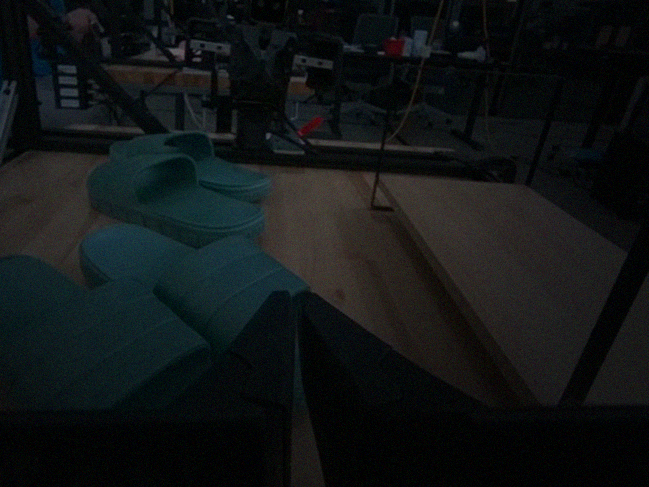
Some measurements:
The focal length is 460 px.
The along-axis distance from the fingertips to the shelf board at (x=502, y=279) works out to 0.237 meters.
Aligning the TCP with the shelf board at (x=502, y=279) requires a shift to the right.
